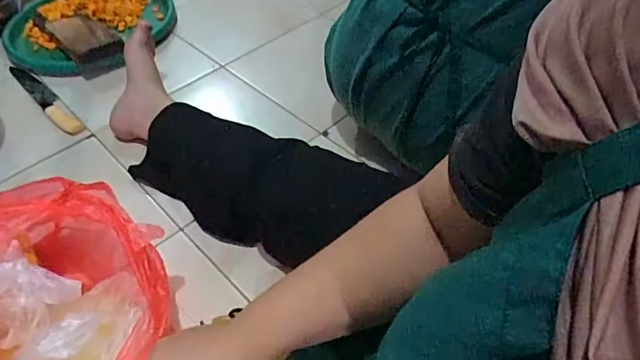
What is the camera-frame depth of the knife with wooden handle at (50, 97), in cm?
93.7
